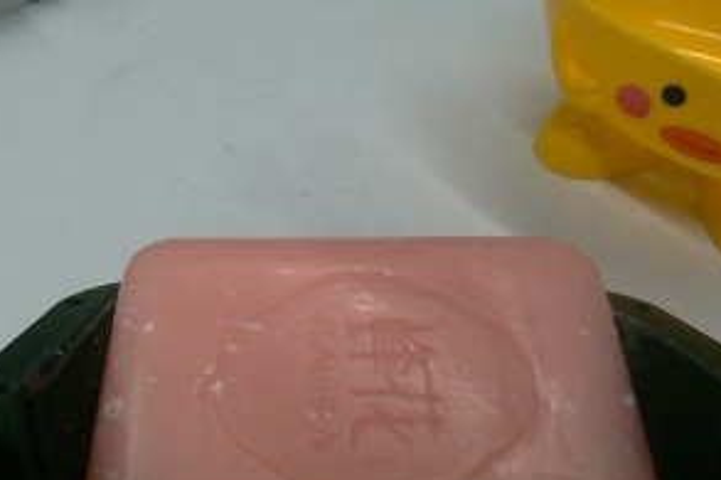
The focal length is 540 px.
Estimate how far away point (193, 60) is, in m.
0.226
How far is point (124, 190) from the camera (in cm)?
19.1
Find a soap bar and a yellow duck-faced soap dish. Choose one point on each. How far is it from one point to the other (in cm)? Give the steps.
Soap bar: at (367, 427), depth ≈ 6.8 cm
Yellow duck-faced soap dish: at (695, 77), depth ≈ 11.9 cm
Gap in the image plane ≈ 10.4 cm
Depth gap = 11.9 − 6.8 = 5.1 cm
Straight-line distance = √(gap in the image plane² + depth gap²) = √(10.4² + 5.1²) = 11.6 cm
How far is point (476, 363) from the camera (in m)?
0.073
